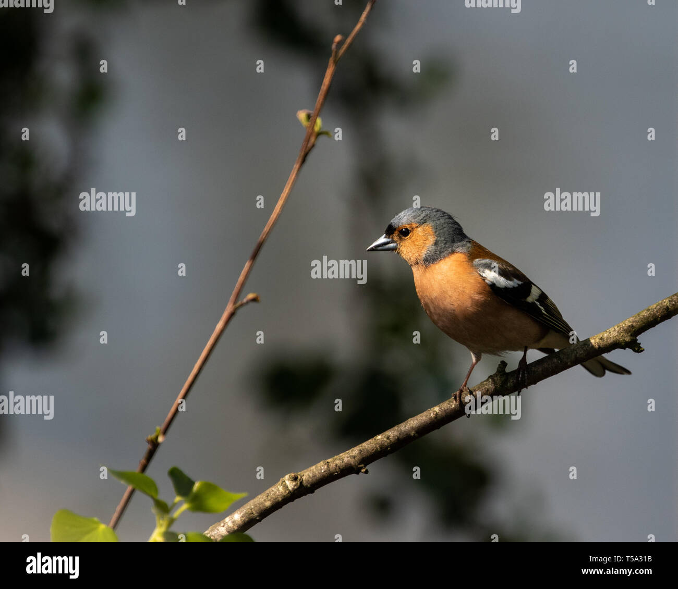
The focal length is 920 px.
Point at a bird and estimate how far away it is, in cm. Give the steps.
Position in the image: (479, 292)
Edge pixels: (389, 223), (629, 373)
Span in the image = √((629 − 389)² + (373 − 223)²) = 283 px
Actual span ≈ 12.5 cm
Depth = focal length × actual span ÷ span in the image = 920 × 12.5 ÷ 283 = 40.6 cm
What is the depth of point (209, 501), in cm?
22.4
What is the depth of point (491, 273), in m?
0.407
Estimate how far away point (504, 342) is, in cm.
39.3
